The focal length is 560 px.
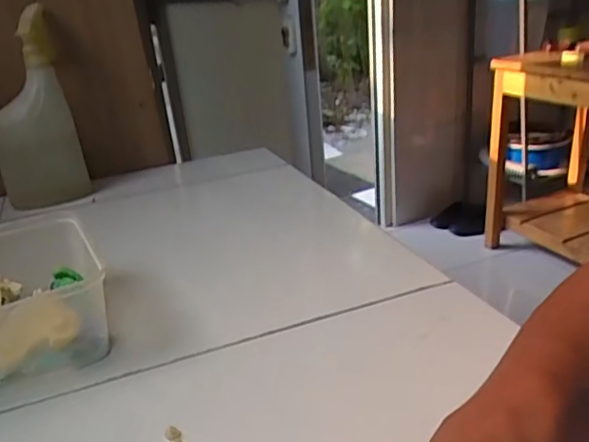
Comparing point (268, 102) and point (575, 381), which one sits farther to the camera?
point (268, 102)

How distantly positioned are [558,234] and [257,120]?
115.2 centimetres

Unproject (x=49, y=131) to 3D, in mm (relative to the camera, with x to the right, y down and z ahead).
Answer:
(-304, -110, 693)

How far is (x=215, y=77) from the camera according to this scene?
1260 millimetres

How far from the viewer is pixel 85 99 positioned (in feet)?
2.594

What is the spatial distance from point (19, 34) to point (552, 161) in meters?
1.912

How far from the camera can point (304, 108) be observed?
3.223 feet

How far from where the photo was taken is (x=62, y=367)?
39.8cm

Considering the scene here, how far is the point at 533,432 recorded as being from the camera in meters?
0.211

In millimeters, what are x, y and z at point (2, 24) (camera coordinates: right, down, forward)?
(-353, -237, 682)

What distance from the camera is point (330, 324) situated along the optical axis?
42.9 centimetres

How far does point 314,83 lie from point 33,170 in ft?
1.478

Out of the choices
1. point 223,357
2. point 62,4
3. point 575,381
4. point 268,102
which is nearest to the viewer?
point 575,381

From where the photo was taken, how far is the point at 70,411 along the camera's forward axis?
364 mm

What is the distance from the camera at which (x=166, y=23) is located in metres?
1.306

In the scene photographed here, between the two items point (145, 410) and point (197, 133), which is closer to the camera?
point (145, 410)

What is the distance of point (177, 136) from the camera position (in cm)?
153.3

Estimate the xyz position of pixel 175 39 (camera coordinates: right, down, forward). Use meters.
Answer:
(-0.271, -0.410, 1.287)

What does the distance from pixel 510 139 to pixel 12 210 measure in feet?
5.735

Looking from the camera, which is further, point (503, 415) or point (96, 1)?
point (96, 1)

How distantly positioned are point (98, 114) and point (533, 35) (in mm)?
1802

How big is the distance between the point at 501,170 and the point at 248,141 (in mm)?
1135

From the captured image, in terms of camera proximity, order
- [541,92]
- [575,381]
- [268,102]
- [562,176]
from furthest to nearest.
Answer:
1. [562,176]
2. [541,92]
3. [268,102]
4. [575,381]
